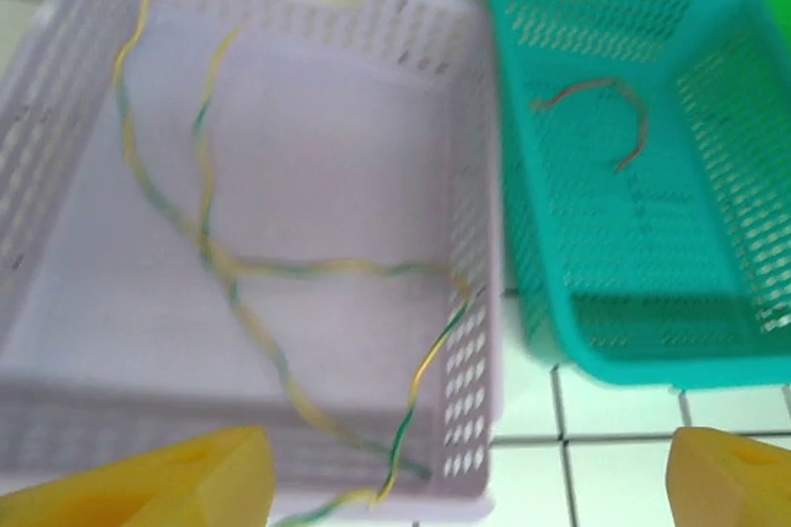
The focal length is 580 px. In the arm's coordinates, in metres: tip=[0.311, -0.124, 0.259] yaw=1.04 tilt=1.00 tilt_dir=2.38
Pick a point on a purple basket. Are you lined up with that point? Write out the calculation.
Purple basket: pixel (87, 328)
Spot straight below the gripper: (329, 513)
Error right in the image ≈ -0.130 m
Error up in the image ≈ 0.092 m
Image right, in the arm's axes = (cos(yaw), sin(yaw)) = (cos(1.04), sin(1.04)) = (0.506, 0.862)
Image up, in the arm's axes = (-sin(yaw), cos(yaw)) = (-0.862, 0.506)
Move = error right · image right + error up · image up = -0.130 · (0.506, 0.862) + 0.092 · (-0.862, 0.506) = (-0.145, -0.066) m
Target = tip + move = (0.311, -0.124) + (-0.145, -0.066) = (0.166, -0.190) m
Length of the move = √((-0.145)² + (-0.066)²) = 0.159 m
Lined up (within 0.02 m)? 0.159 ≥ 0.02, so no
